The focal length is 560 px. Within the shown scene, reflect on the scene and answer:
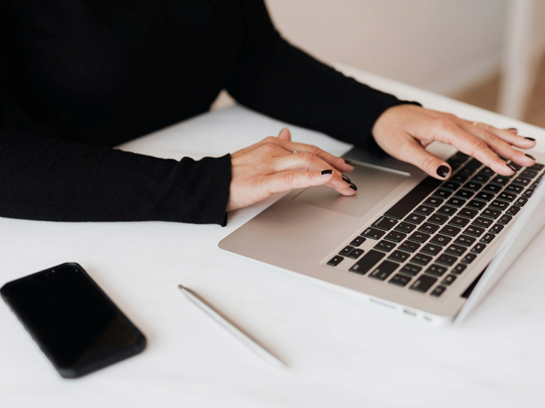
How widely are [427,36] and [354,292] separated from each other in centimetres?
234

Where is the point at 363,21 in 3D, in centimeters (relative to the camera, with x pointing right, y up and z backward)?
(37, 74, -224)

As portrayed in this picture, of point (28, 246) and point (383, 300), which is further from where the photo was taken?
point (28, 246)

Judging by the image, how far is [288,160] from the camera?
68 cm

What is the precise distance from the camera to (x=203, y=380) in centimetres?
44

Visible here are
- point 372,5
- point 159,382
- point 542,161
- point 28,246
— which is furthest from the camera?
point 372,5

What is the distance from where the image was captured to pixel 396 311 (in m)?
0.50

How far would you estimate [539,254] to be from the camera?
574mm

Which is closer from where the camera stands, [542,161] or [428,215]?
[428,215]

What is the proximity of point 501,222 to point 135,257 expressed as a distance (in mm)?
400

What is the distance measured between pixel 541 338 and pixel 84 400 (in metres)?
0.37

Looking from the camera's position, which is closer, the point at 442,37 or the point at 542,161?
the point at 542,161

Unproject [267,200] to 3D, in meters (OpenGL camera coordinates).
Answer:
(-0.01, 0.00, -0.71)

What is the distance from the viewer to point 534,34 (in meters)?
2.81

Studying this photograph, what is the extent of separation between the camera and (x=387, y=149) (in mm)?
803

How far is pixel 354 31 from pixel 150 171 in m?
1.74

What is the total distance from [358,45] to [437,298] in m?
1.94

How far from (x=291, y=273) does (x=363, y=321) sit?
93 mm

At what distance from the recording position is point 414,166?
77 cm

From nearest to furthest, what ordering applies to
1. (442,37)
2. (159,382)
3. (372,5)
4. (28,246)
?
(159,382), (28,246), (372,5), (442,37)

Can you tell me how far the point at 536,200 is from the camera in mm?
464

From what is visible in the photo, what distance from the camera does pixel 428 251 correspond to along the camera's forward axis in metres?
0.55

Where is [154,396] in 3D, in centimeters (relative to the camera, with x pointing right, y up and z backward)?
(-9, -15, -43)
